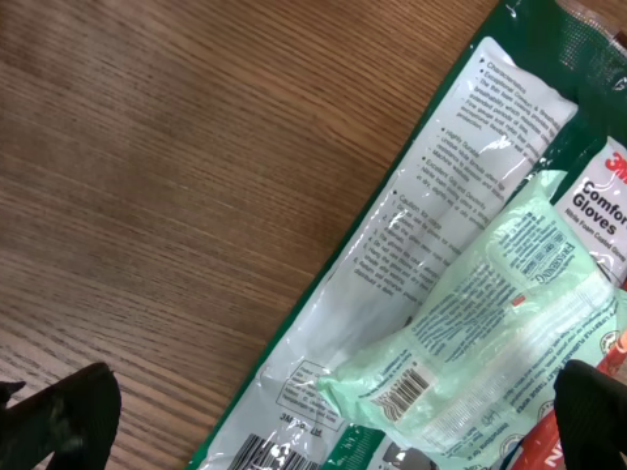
What is the depth value of point x=392, y=122? Give it in m.
0.189 m

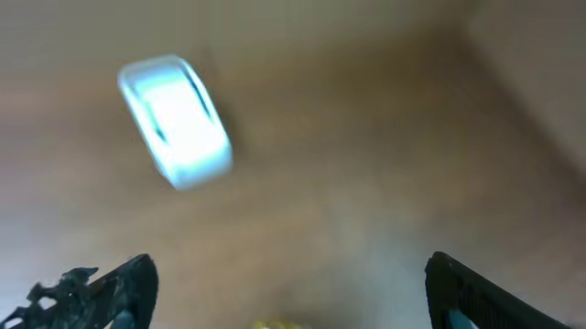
What is the depth value of point x=271, y=128? Give it in m.
0.486 m

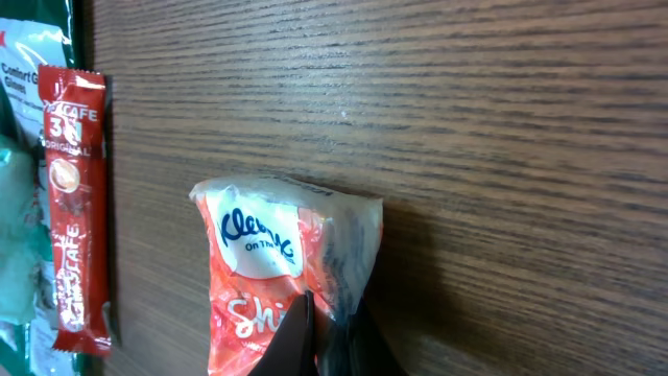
What is the depth value of point x=554, y=334? Give it in m.
0.078 m

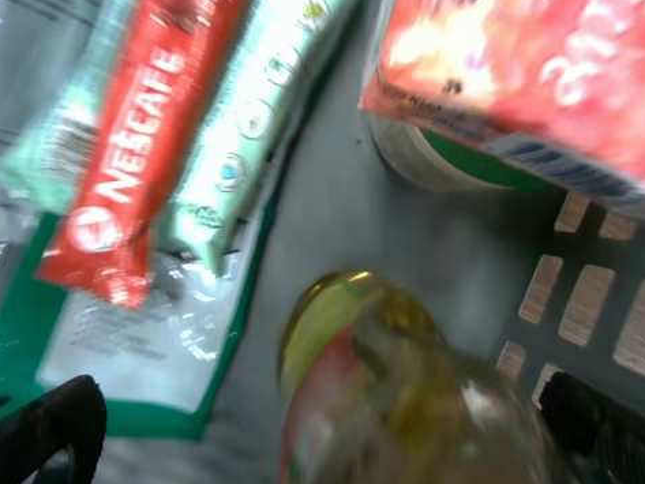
What is the depth value of point x=585, y=202? Give it in m.
0.159 m

